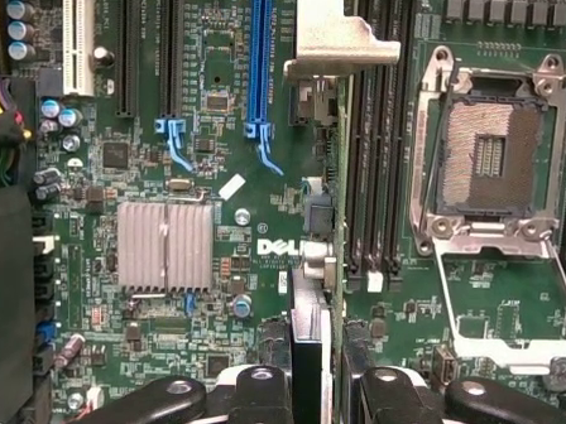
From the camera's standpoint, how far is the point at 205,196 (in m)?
0.243

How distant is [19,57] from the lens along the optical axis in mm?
220

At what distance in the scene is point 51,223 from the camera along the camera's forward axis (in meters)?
0.240

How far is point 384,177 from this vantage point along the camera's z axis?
24.3cm

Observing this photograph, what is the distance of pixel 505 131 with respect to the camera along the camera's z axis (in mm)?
244

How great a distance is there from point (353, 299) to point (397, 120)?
9.3 centimetres

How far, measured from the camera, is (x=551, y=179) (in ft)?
0.819

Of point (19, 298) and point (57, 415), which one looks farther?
point (57, 415)

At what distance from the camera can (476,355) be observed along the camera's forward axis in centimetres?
21.1

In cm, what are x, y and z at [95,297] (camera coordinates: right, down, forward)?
(-9.3, 4.2, 24.9)

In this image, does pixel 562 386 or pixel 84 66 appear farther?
pixel 562 386

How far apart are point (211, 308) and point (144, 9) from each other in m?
0.147

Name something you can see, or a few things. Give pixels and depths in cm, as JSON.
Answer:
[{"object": "motherboard", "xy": [198, 138], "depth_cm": 23.8}]

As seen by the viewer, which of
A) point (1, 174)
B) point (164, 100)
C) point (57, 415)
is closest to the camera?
point (1, 174)

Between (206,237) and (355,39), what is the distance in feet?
0.471

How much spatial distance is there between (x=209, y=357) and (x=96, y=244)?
0.080m

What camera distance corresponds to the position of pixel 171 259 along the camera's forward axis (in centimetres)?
24.2

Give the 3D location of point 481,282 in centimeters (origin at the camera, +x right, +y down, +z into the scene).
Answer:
(10.4, 3.6, 25.9)
